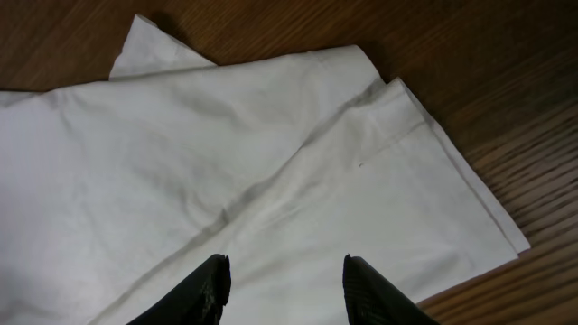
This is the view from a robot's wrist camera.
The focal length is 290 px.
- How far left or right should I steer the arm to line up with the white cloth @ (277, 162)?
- Left: 0.007 metres.
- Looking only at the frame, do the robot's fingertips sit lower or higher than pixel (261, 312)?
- Higher.
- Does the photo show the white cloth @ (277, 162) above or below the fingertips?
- Above.
